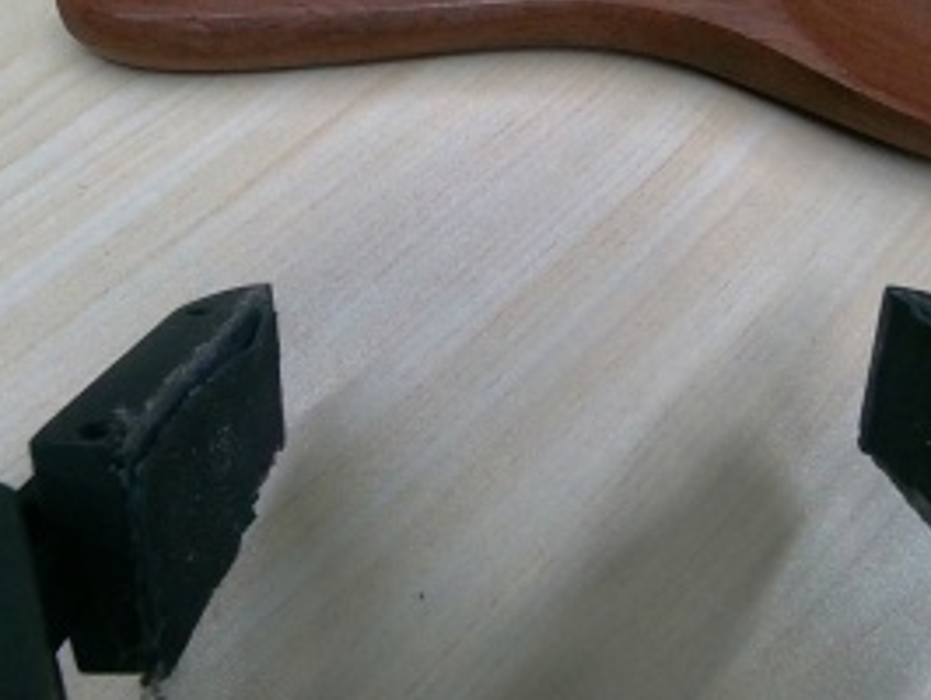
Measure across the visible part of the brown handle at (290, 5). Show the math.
Real span ≈ 10.1 cm
Edge pixels: (61, 5), (635, 5)
Span in the image = 635 − 61 = 574 px
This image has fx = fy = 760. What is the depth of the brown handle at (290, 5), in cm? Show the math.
Distance from the camera = focal length × real span / span in the image = 760 × 10.1 / 574 = 13.4 cm
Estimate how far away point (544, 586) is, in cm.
10.7
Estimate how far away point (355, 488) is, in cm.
11.2
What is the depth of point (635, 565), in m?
0.109
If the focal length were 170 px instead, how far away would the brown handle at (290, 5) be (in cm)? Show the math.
Distance from the camera = focal length × real span / span in the image = 170 × 10.1 / 574 = 3.0 cm
